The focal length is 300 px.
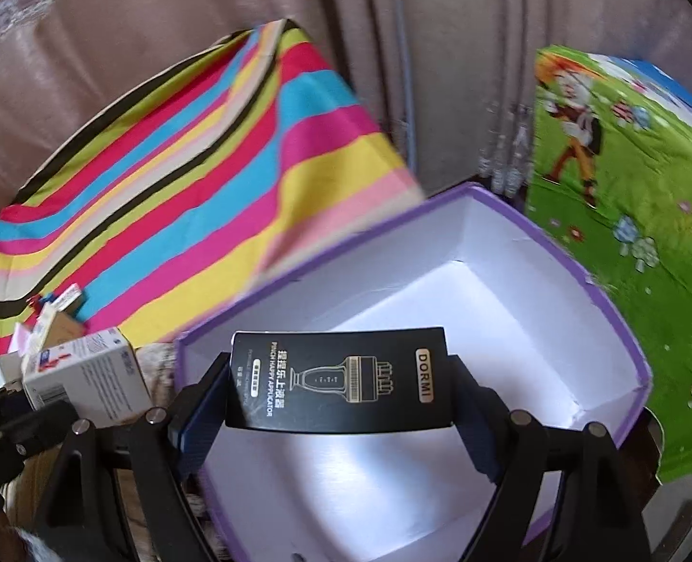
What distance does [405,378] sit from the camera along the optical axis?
0.10 m

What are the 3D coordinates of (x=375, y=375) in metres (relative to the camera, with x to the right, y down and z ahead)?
(0.010, 0.032, 0.096)

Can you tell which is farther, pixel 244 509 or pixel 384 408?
pixel 244 509

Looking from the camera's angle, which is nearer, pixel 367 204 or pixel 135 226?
pixel 367 204

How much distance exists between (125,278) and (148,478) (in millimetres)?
306

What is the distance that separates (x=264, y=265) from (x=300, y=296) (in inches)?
1.74

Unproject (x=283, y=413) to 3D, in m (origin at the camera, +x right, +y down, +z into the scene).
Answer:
(-0.021, 0.045, 0.091)

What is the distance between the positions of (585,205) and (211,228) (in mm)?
532

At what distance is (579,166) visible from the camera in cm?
32.3

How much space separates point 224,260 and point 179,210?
0.425 ft

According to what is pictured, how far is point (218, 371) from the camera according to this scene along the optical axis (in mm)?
94

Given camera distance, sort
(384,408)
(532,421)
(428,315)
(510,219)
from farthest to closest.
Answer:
(428,315) → (510,219) → (384,408) → (532,421)

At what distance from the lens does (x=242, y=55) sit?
43.1 centimetres

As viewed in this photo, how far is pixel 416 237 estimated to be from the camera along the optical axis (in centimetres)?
25.8

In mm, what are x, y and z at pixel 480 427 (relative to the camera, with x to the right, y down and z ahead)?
(39, 42, 71)

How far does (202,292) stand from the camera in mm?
233

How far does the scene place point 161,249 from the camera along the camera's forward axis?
277 millimetres

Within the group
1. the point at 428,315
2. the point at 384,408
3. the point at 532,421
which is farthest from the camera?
the point at 428,315

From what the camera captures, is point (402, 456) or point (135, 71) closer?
point (402, 456)

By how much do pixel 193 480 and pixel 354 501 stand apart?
145mm

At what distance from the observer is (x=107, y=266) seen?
0.943 ft

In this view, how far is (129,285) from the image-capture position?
259 mm

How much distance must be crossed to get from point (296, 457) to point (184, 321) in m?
0.16
